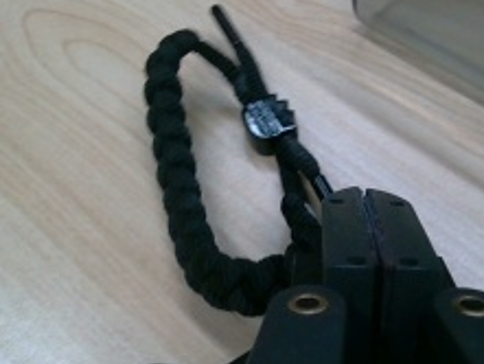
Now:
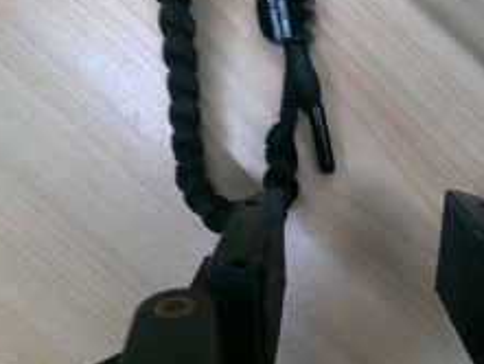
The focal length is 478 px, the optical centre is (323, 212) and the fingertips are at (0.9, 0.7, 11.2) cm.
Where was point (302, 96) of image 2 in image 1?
[302, 168]
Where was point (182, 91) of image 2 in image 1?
[185, 190]
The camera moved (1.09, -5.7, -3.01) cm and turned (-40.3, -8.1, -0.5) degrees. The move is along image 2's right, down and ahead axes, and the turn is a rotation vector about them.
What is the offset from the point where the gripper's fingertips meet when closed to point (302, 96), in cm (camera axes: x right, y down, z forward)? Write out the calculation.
In image 1: (302, 168)
Lens distortion: small
Corrected for the turn = (302, 168) rotated by (40.3, 8.1, 0.5) degrees = (381, -278)
Disparity in y = -278 - 96 = -374 px
Pixels from centre = -278 - 212 = -490 px
Depth = (focal length * move down - pixels from centre * move ahead) / disparity = (478 * (-5.7) - (-490) * (-3.01)) / (-374) = (-2724.6 - 1474.9) / (-374) = -4199.5 / (-374) = 11.2 cm
Right of the camera = (x - centre x) * depth / focal length = (302 - 323) * 11.2 / 478 = -0.5 cm
Down from the camera = (y - centre y) * depth / focal length = (96 - 212) * 11.2 / 478 = -2.7 cm
From the fingertips = (right, down, depth) - fingertips = (-0.5, -2.7, 11.2) - (0.9, 0.7, 11.2) = (-1.4, -3.4, 0.0) cm
Between the fingers? no
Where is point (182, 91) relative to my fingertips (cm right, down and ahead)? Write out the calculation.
In image 1: (185, 190)
Lens distortion: small
Corrected for the turn = (185, 190) rotated by (40.3, 8.1, 0.5) degrees = (225, -225)
Disparity in y = -225 - 91 = -316 px
Pixels from centre = -225 - 212 = -437 px
Depth = (focal length * move down - pixels from centre * move ahead) / disparity = (478 * (-5.7) - (-437) * (-3.01)) / (-316) = (-2724.6 - 1315.37) / (-316) = -4039.97 / (-316) = 12.8 cm
Right of the camera = (x - centre x) * depth / focal length = (182 - 323) * 12.8 / 478 = -3.8 cm
Down from the camera = (y - centre y) * depth / focal length = (91 - 212) * 12.8 / 478 = -3.2 cm
From the fingertips = (right, down, depth) - fingertips = (-3.8, -3.2, 12.8) - (0.9, 0.7, 11.2) = (-4.7, -3.9, 1.6) cm
Between the fingers? no
